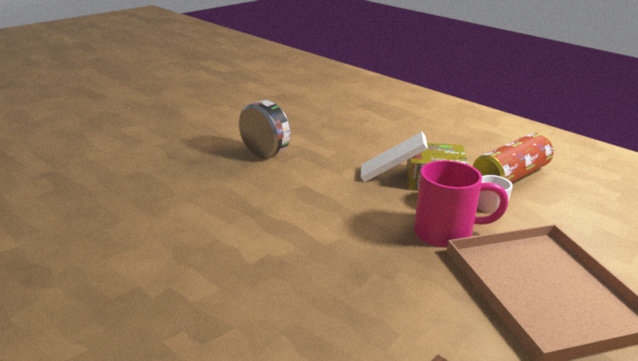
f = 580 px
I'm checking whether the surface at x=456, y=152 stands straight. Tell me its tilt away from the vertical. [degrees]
90 deg
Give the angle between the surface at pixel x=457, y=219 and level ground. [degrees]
90 deg
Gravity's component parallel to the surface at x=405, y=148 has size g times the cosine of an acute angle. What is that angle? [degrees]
55 deg
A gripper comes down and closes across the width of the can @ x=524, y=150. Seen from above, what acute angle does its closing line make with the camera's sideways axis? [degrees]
49 deg
